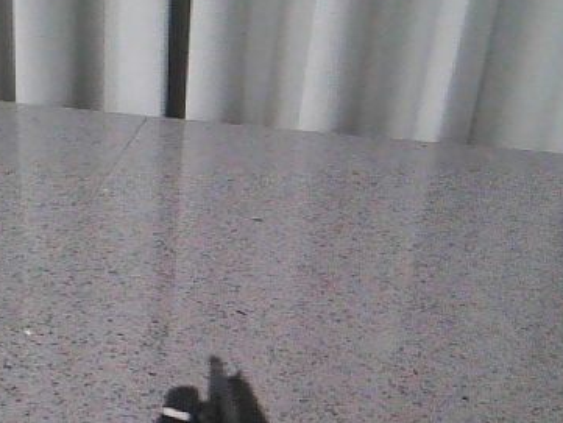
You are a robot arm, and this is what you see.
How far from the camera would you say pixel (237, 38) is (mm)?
754 mm.
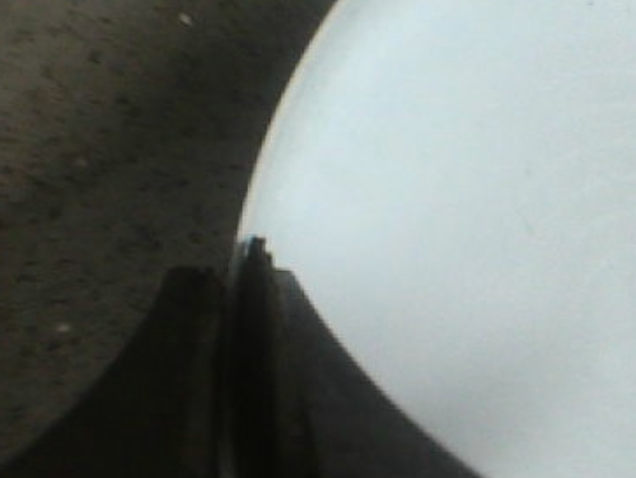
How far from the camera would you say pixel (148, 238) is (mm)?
224 mm.
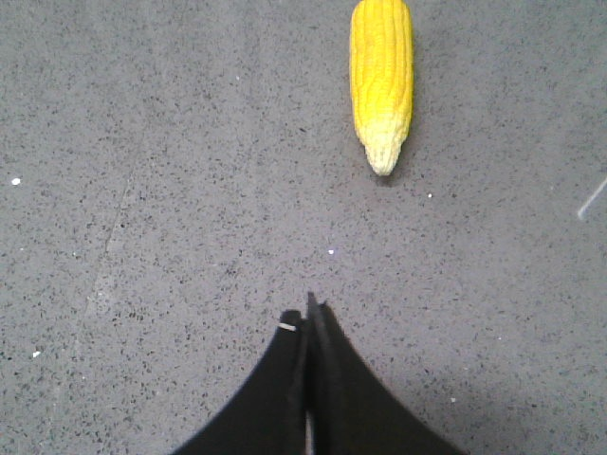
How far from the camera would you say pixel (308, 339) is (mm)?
96 mm.
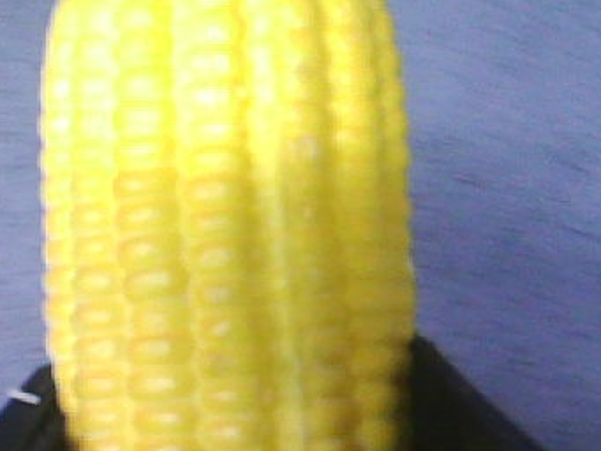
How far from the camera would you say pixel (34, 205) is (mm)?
306 mm.
